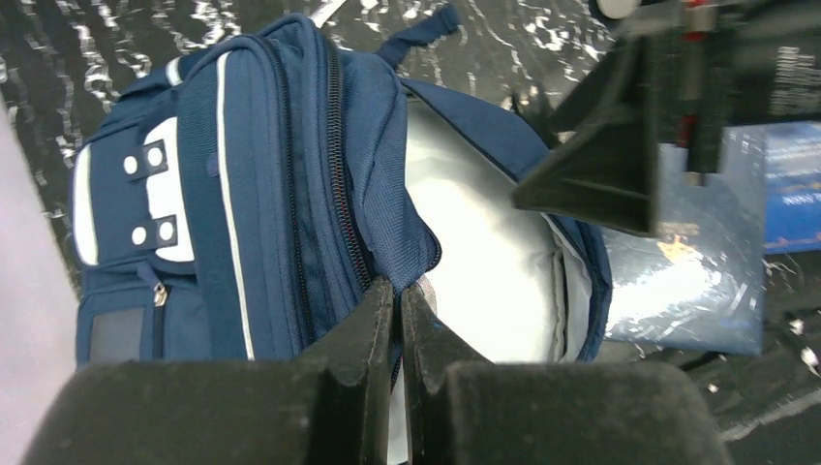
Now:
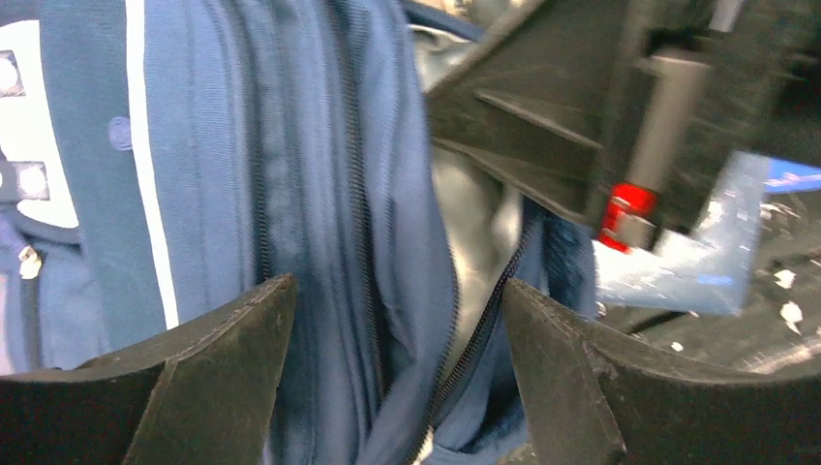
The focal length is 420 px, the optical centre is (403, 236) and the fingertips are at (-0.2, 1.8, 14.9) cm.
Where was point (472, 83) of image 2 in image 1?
[556, 173]
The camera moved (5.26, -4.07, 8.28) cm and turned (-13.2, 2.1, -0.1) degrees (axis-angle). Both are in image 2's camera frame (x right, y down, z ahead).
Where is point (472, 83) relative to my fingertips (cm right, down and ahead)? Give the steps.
Same point in image 1: (556, 173)
Lens distortion: small
Corrected for the turn = (556, 173) rotated by (13.2, -2.1, 0.1) degrees = (548, 70)
Parallax in x = 548 − 472 = 76 px
Pixels from centre = 548 − 403 = 145 px
Depth = (focal length × move right − pixels from centre × move ahead) / parallax = (420 × 5.26 − 145 × 8.28) / 76 = (2209.2 − 1200.6) / 76 = 1008.6 / 76 = 13.3 cm
Right of the camera = (x − centre x) × depth / focal length = (472 − 403) × 13.3 / 420 = 2.2 cm
Down from the camera = (y − centre y) × depth / focal length = (83 − 236) × 13.3 / 420 = -4.8 cm
From the fingertips = (right, down, depth) − fingertips = (2.2, -4.8, 13.3) − (-0.2, 1.8, 14.9) = (2.4, -6.6, -1.6) cm
Between the fingers? no
